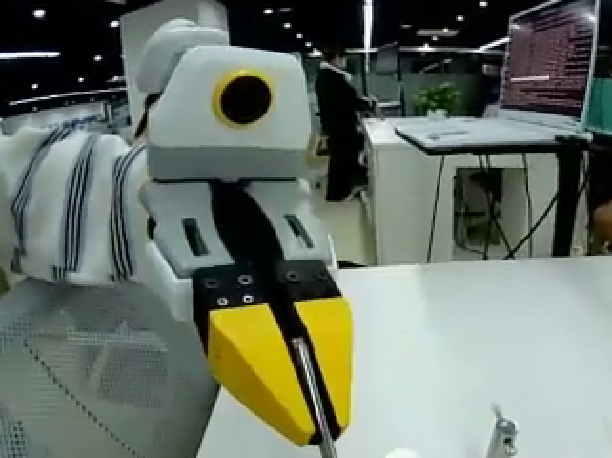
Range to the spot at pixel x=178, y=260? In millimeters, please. 141 millimeters.
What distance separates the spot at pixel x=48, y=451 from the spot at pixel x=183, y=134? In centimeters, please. 21.4 centimeters.
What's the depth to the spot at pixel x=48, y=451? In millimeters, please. 193 millimeters.
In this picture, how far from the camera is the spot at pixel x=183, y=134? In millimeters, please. 167 millimeters.
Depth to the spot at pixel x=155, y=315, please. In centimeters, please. 32.8 centimeters.
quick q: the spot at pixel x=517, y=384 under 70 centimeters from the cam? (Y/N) Y.
